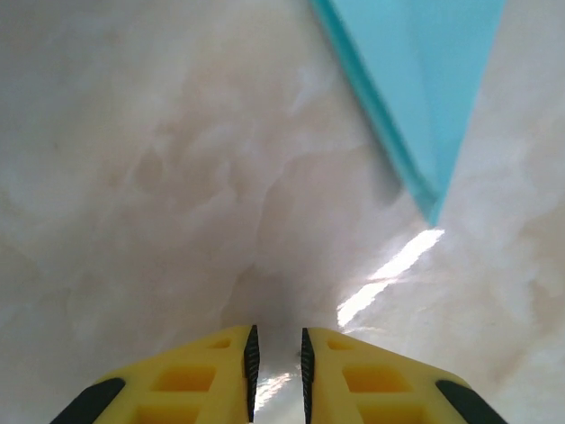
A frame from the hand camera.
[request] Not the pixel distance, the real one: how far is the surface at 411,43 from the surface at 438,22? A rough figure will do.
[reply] 1 cm
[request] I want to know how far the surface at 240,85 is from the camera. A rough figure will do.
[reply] 9 cm
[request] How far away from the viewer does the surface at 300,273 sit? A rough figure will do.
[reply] 10 cm
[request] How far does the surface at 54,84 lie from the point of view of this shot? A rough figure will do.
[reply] 9 cm
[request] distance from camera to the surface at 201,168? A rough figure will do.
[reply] 9 cm
